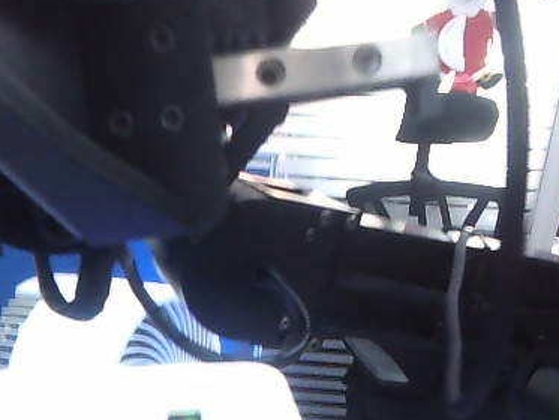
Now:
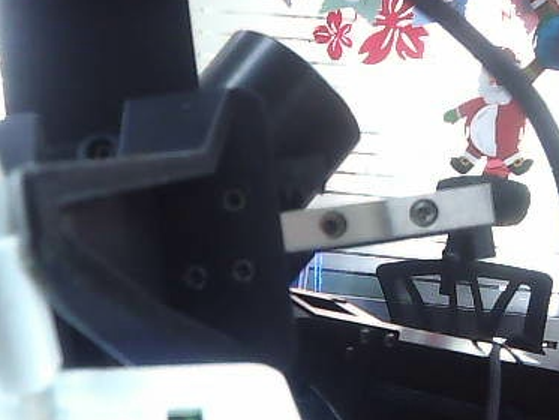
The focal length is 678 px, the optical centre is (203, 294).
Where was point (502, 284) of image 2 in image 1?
[471, 202]
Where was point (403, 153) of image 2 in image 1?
hidden
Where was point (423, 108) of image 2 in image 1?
[390, 23]
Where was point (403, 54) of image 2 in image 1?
out of view
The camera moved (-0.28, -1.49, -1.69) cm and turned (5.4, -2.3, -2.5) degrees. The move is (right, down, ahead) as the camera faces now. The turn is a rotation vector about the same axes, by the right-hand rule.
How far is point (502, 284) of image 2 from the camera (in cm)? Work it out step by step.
Match in image 1: (471, 202)
Lens distortion: small
Without the rotation = (471, 202) rotated by (-5.4, 2.3, 2.5) degrees = (503, 278)
Shift in y = 278 − 284 = -6 px, too small to triangulate
Depth by eye ≈ 189.9 cm
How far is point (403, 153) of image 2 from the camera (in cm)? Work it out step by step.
Match in image 1: hidden, so can't triangulate
Depth by eye ≈ 186.1 cm
